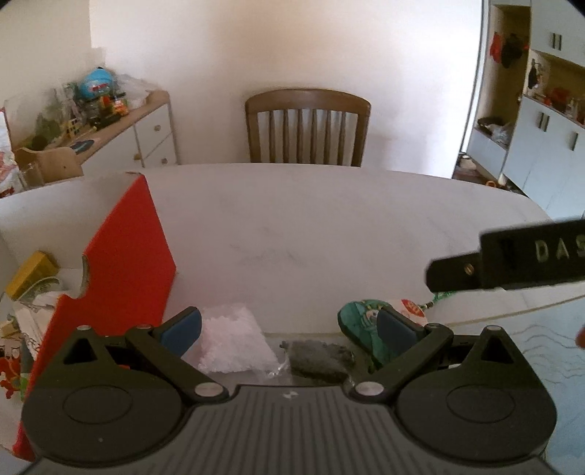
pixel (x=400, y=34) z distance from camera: 29in.
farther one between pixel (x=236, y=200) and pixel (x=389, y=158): Pixel (x=389, y=158).
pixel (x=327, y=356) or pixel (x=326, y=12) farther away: Pixel (x=326, y=12).
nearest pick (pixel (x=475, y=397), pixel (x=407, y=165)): Pixel (x=475, y=397).
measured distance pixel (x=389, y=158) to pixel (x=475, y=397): 47in.
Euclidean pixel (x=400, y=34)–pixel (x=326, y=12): 11in.
